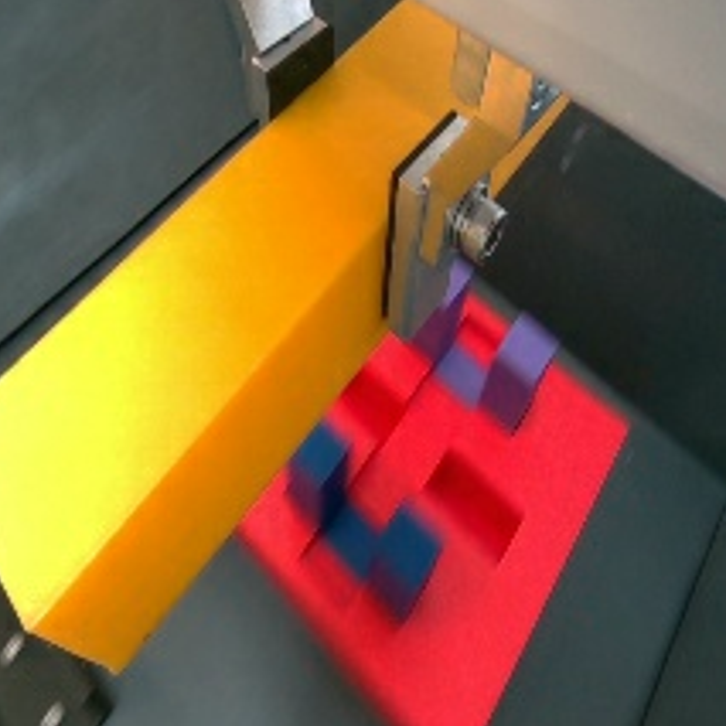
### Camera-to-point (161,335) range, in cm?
10.8 cm

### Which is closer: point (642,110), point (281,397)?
point (642,110)

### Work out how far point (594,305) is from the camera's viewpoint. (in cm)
45.1 cm

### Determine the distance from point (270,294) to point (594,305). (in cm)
39.8 cm

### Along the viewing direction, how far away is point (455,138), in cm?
12.1 cm

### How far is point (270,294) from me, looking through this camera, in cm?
11.3 cm

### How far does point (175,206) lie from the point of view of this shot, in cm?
55.3 cm

